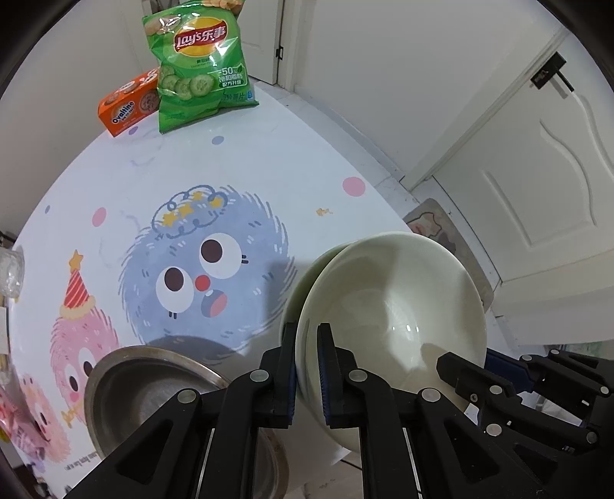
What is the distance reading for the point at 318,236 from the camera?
0.217m

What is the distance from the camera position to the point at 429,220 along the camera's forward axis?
3.430 ft

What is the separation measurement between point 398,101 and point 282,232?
36.27 inches

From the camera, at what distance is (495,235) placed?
0.945 meters

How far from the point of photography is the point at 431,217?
105.2 cm

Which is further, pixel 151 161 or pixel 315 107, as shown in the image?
pixel 315 107

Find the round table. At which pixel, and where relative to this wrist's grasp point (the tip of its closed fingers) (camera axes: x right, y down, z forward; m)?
[292,154], offset (-0.017, -0.158, 0.102)

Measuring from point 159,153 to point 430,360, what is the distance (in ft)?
1.101

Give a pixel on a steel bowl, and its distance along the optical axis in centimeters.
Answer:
(154,388), 16.0 centimeters

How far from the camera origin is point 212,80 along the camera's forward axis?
182 mm

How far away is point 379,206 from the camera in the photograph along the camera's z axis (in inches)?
9.15

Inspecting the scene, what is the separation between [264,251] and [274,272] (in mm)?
21

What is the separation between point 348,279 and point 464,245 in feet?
3.983

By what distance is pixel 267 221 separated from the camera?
0.214 meters

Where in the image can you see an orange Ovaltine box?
(127,104)

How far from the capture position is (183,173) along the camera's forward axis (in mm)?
213

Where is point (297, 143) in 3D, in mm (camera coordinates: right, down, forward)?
(-12, -139, 237)

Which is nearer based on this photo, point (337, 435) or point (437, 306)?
point (337, 435)

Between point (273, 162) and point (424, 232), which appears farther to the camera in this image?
point (424, 232)

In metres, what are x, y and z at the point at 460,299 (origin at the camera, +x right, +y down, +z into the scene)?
(0.090, 0.018, 0.120)
